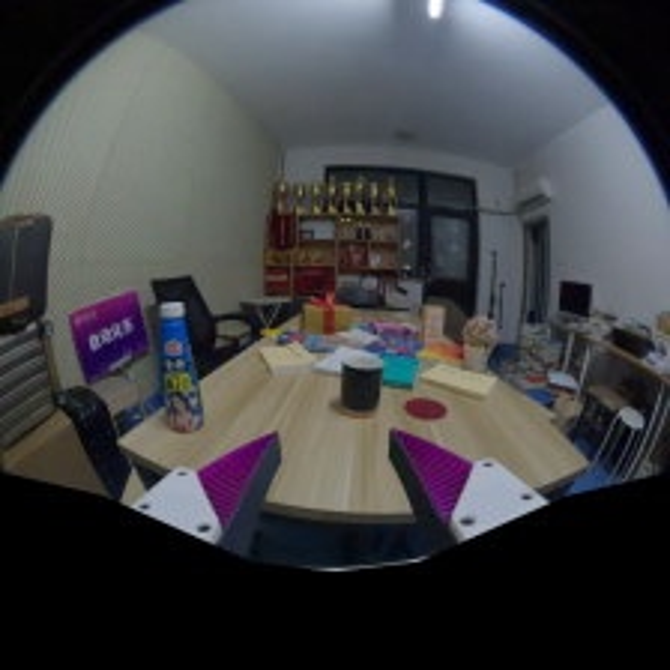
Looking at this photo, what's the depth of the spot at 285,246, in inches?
132.7 in
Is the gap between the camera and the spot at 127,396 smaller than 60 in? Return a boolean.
True
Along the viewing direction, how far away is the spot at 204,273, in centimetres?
216.3 cm
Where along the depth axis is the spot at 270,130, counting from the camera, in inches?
102.3 in
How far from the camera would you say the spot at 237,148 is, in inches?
84.7 in
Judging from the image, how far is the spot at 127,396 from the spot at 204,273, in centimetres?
147.4 cm
